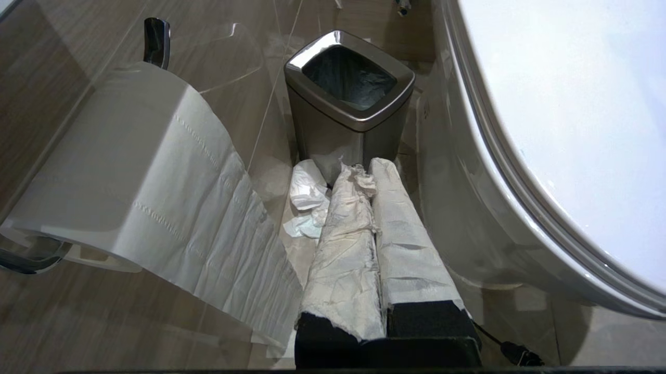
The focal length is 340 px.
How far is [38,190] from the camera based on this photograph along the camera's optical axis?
0.492ft

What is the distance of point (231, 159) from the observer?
23.9cm

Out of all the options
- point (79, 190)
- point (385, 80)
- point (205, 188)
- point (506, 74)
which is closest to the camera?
point (79, 190)

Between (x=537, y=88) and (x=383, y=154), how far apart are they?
36.6 cm

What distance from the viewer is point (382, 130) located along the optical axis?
0.630m

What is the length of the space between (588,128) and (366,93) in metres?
0.447

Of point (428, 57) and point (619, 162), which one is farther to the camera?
point (428, 57)

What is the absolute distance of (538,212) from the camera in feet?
1.117

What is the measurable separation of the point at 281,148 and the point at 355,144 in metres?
0.198

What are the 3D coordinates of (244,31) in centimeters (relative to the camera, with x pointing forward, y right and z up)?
(46.4, -12.6, 22.4)

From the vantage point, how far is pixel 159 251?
0.175 m

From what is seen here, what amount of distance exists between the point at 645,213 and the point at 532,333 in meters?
0.435

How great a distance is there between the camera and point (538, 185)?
13.26 inches

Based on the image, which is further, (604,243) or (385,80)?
(385,80)

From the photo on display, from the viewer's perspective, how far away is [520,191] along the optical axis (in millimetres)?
354

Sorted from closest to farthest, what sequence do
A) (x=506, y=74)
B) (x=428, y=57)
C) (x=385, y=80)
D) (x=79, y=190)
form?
(x=79, y=190)
(x=506, y=74)
(x=385, y=80)
(x=428, y=57)

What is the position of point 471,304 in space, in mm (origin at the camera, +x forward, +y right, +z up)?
(706, 287, -235)

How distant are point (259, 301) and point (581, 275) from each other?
1.060 feet

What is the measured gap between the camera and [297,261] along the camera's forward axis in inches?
30.02

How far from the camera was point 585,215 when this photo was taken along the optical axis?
1.048 feet

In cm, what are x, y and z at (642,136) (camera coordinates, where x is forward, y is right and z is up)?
(35.7, 32.9, 6.1)

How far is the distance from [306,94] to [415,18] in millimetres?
548

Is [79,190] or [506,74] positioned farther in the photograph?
[506,74]
